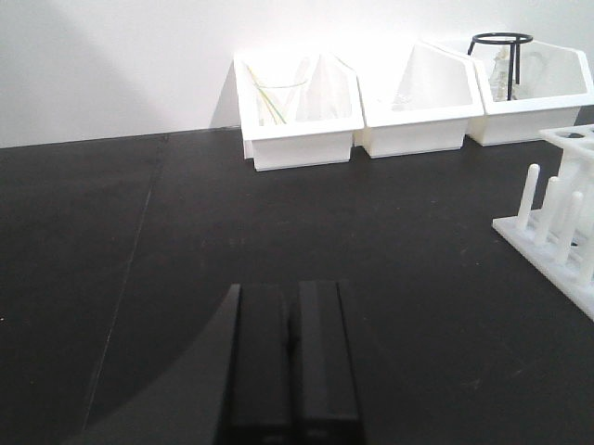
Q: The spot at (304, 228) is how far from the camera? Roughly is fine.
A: 48 centimetres.
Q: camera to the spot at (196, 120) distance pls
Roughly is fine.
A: 79 centimetres.
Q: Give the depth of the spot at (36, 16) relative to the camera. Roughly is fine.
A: 68 centimetres.
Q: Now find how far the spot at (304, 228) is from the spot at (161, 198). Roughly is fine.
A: 20 centimetres.
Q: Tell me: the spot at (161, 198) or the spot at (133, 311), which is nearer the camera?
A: The spot at (133, 311).
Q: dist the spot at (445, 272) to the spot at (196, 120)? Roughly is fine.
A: 53 centimetres.
